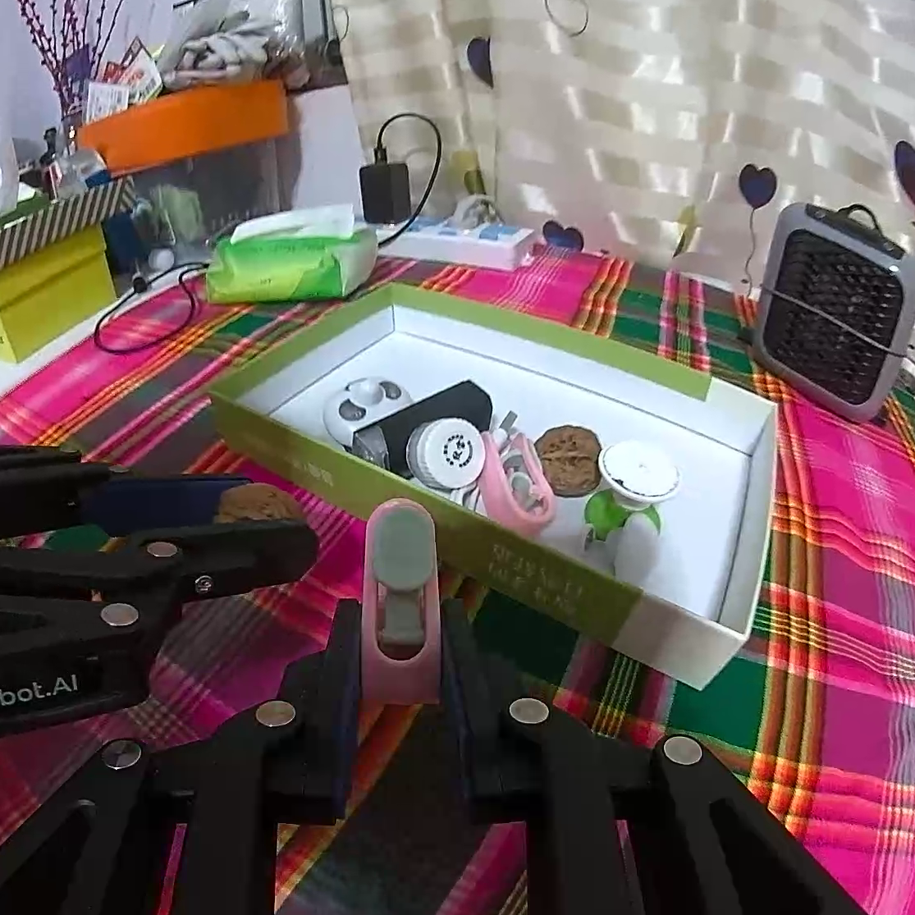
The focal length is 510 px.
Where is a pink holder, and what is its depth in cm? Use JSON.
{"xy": [390, 680], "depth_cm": 10.5}
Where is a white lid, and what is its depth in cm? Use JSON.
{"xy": [641, 473], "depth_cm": 17.1}
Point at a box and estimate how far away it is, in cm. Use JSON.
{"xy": [545, 372], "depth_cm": 27.3}
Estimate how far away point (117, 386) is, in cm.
31.6
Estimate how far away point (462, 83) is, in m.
0.395
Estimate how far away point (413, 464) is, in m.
0.198
